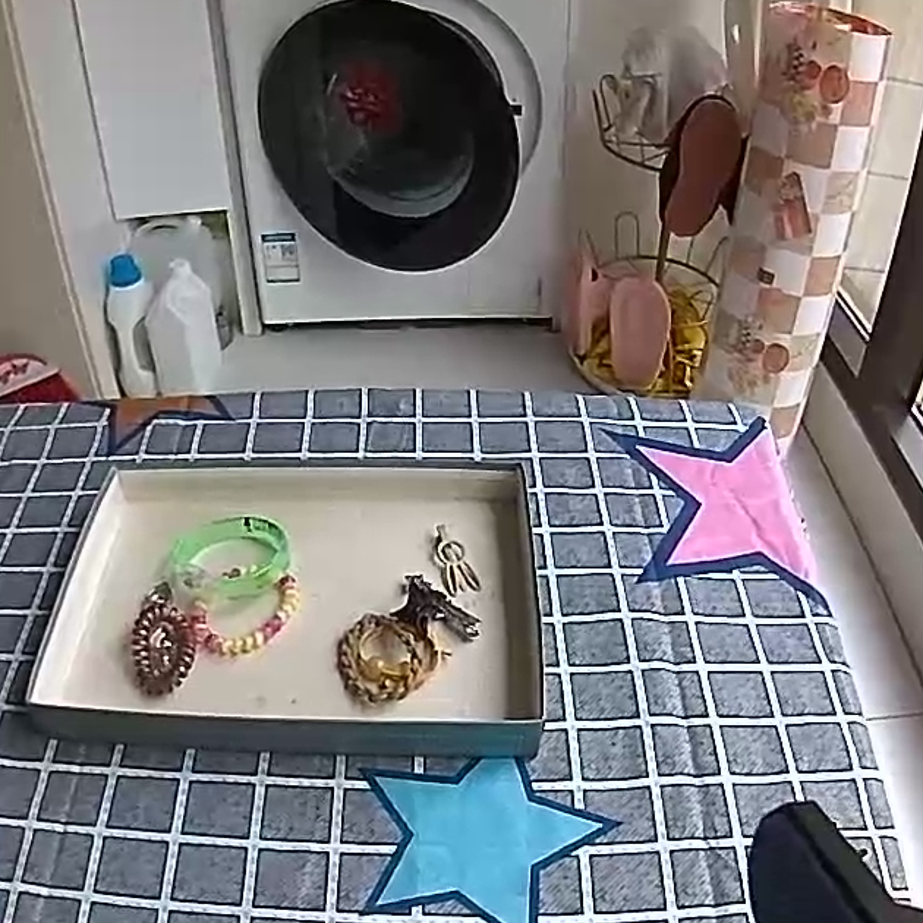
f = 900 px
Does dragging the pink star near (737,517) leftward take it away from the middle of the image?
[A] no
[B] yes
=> A
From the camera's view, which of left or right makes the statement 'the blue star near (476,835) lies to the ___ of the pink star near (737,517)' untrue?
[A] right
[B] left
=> A
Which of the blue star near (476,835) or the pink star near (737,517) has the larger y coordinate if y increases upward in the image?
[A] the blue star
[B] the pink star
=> B
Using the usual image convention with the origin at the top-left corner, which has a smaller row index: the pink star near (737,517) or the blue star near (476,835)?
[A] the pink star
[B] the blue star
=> A
